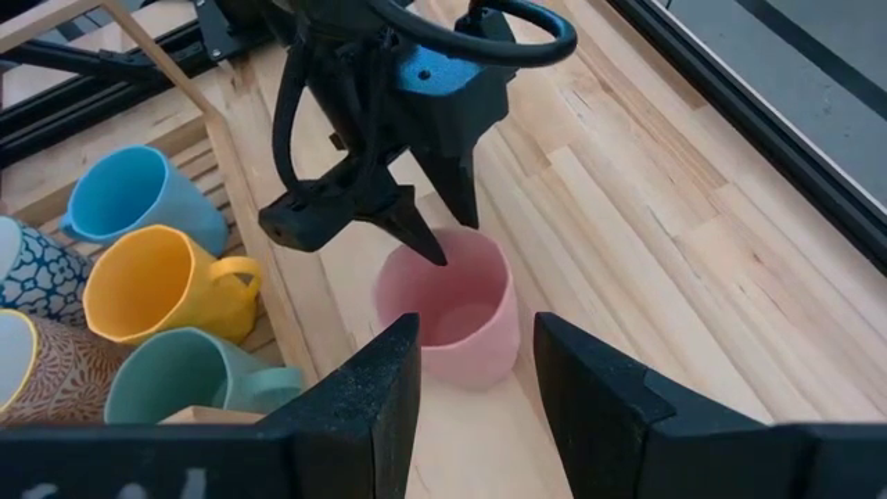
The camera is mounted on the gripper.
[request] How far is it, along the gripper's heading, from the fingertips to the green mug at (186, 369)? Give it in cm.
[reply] Estimated 17.3 cm.
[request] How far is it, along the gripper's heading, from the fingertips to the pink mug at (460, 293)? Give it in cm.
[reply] Estimated 22.6 cm.
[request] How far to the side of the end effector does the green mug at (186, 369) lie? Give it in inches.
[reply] From here, 7.5 in left.
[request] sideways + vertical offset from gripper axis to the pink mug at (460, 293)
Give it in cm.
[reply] The gripper should go 0.4 cm right and 9.9 cm down.
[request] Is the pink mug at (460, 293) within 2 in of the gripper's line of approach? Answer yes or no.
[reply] no
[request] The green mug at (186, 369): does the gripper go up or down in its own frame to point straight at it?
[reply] Go down.
